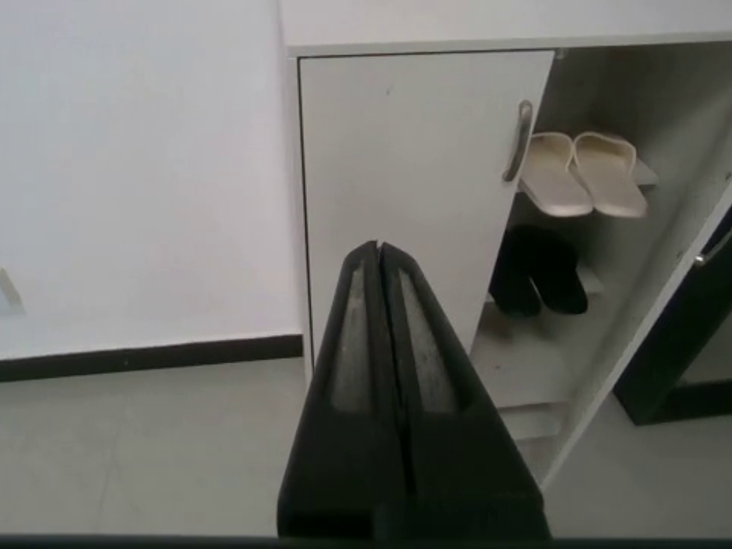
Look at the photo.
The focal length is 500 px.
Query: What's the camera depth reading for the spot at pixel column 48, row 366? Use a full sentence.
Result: The spot at pixel column 48, row 366 has a depth from the camera of 40.9 in.
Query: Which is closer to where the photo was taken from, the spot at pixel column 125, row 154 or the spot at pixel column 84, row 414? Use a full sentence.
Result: In the comparison between the spot at pixel column 125, row 154 and the spot at pixel column 84, row 414, the closer to the camera is the spot at pixel column 125, row 154.
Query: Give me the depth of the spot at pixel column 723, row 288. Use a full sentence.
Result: Along the camera's viewing axis, the spot at pixel column 723, row 288 is 32.1 in out.
